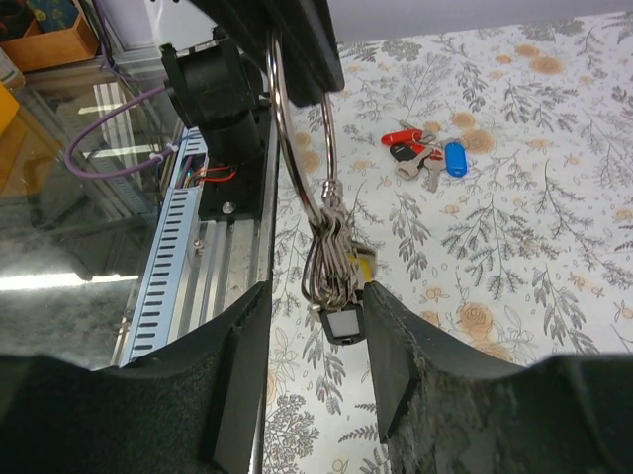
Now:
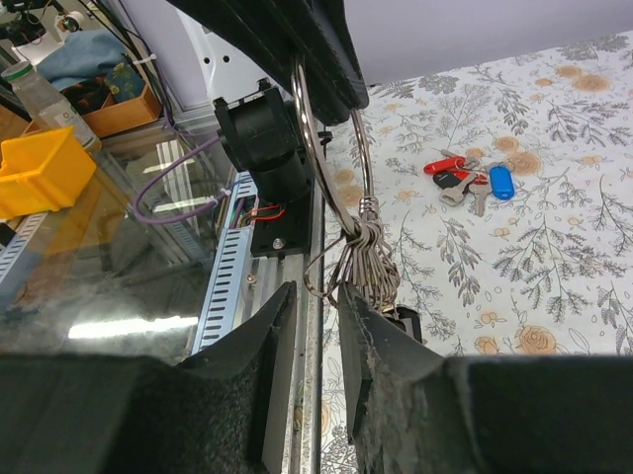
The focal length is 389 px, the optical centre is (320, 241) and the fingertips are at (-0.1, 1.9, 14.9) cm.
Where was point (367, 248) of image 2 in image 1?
[333, 237]
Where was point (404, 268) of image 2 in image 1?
[355, 240]
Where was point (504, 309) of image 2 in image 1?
[449, 285]
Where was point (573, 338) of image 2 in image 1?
[507, 315]
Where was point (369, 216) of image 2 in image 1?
[332, 202]
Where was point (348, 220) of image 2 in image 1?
[317, 212]
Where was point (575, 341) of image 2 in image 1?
[509, 318]
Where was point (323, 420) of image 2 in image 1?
[269, 389]
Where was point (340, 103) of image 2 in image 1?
[315, 85]
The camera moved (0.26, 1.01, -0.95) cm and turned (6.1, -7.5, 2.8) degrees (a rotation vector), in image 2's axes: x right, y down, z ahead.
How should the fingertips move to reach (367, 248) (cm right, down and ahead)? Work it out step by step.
In image 1: (333, 237)
Lens distortion: small
Without the rotation = (333, 237) rotated by (-6.1, 7.5, -2.8) degrees = (386, 277)
Shift in y = 277 - 248 = 29 px
Pixels from centre = 277 - 241 = 36 px
Depth = (focal length × move down - pixels from centre × move ahead) / shift = (389 × 1.01 - 36 × (-0.95)) / 29 = (392.89 - (-34.2)) / 29 = 427.09 / 29 = 14.7 cm
Right of the camera = (x - centre x) × depth / focal length = (367 - 320) × 14.7 / 389 = 1.8 cm
Down from the camera = (y - centre y) × depth / focal length = (248 - 241) × 14.7 / 389 = 0.3 cm
Offset = (right, down, depth) - fingertips = (1.8, 0.3, 14.7) - (-0.1, 1.9, 14.9) = (1.9, -1.6, -0.2) cm
Would closing now pinch that exact spot? maybe
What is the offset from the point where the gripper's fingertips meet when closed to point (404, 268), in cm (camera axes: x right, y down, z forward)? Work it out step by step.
In image 1: (355, 240)
Lens distortion: small
Without the rotation = (355, 240) rotated by (-6.1, 7.5, -2.8) degrees = (409, 279)
Shift in y = 279 - 268 = 11 px
Pixels from centre = 279 - 241 = 38 px
Depth = (focal length × move down - pixels from centre × move ahead) / shift = (389 × 1.01 - 38 × (-0.95)) / 11 = (392.89 - (-36.1)) / 11 = 428.99 / 11 = 39.0 cm
Right of the camera = (x - centre x) × depth / focal length = (404 - 320) × 39.0 / 389 = 8.4 cm
Down from the camera = (y - centre y) × depth / focal length = (268 - 241) × 39.0 / 389 = 2.7 cm
Offset = (right, down, depth) - fingertips = (8.4, 2.7, 39.0) - (-0.1, 1.9, 14.9) = (8.5, 0.8, 24.1) cm
Would closing now pinch that exact spot? no
